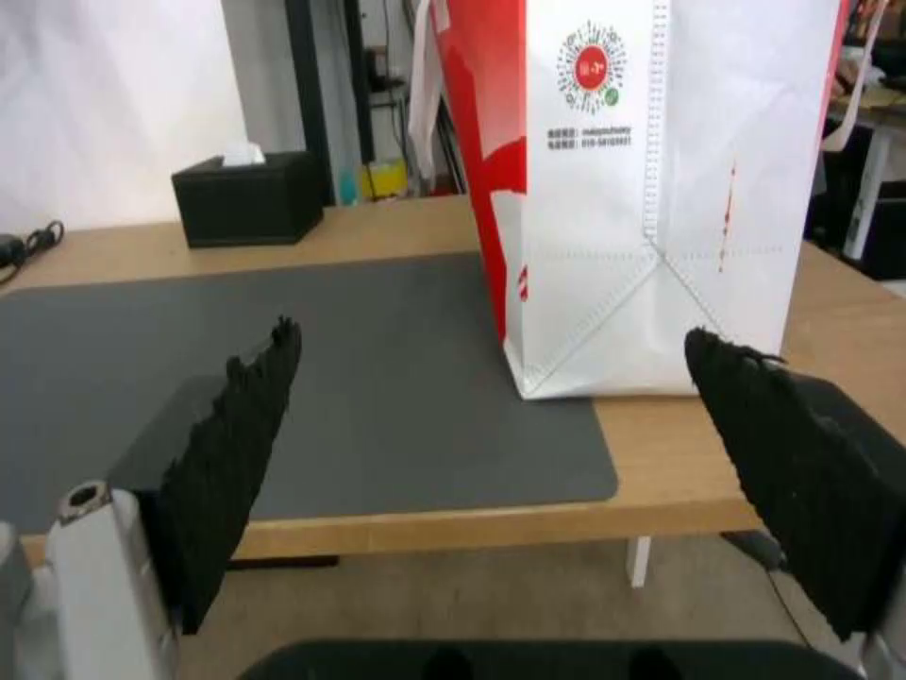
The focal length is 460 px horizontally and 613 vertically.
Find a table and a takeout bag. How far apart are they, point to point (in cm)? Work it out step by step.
Table: at (850, 330), depth ≈ 44.9 cm
Takeout bag: at (652, 190), depth ≈ 33.6 cm
Difference in the image plane ≈ 25.6 cm
Depth difference = 44.9 - 33.6 = 11.3 cm
Total distance = sqrt(difference in the image plane^2 + depth difference^2) = sqrt(25.6^2 + 11.3^2) = 28.0 cm
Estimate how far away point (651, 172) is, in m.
0.333
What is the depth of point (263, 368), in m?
0.106
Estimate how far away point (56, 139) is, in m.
0.897
